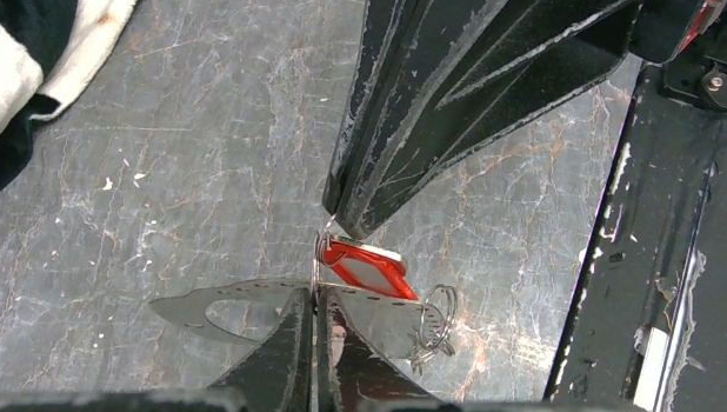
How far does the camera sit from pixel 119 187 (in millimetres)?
382

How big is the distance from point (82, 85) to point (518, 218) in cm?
36.5

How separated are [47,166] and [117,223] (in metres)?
0.081

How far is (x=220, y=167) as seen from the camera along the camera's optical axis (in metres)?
0.390

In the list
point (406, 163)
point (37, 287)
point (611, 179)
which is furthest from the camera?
point (611, 179)

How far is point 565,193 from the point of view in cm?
38.7

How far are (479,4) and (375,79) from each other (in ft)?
0.083

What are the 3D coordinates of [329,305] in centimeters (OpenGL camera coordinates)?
(-0.9, -2.5, -12.7)

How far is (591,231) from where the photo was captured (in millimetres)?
376

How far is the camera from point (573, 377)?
0.336 metres

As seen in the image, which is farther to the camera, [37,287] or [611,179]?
[611,179]

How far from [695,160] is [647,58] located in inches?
12.62

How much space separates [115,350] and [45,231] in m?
0.112

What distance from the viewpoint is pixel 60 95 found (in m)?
0.400

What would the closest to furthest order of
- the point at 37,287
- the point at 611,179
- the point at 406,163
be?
the point at 406,163, the point at 37,287, the point at 611,179

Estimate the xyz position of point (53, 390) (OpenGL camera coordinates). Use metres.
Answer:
(-0.212, -0.125, -0.323)

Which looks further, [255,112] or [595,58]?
[255,112]

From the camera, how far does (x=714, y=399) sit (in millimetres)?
330

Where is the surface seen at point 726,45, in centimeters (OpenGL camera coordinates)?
(27.9, 12.3, -42.2)

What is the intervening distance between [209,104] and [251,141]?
51 mm

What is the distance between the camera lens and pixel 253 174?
1.274 ft

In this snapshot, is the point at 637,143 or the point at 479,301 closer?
the point at 479,301

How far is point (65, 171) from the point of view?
1.267 ft
